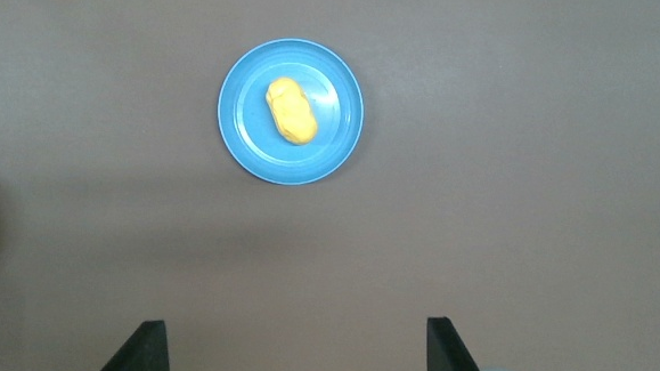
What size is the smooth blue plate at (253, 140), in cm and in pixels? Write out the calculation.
Actual span ≈ 19.7 cm
Opposite edges: (290, 39), (290, 184)
Apparent span = 184 - 39 = 145 px
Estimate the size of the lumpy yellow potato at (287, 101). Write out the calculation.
Actual span ≈ 9.0 cm
Opposite edges: (279, 78), (303, 143)
Apparent span = √((303 - 279)² + (143 - 78)²) = 69 px
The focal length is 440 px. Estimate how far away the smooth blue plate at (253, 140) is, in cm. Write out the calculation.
Distance = focal length · actual span / apparent span = 440 · 19.7 / 145 = 59.8 cm
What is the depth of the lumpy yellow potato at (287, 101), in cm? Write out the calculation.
Distance = focal length · actual span / apparent span = 440 · 9.0 / 69 = 57.4 cm
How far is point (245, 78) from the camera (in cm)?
60.5
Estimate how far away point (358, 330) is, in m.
0.655
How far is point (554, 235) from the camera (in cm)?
64.8
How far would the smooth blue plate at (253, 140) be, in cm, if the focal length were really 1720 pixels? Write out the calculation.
Distance = focal length · actual span / apparent span = 1720 · 19.7 / 145 = 233.7 cm
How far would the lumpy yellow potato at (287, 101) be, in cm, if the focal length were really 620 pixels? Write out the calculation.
Distance = focal length · actual span / apparent span = 620 · 9.0 / 69 = 80.9 cm
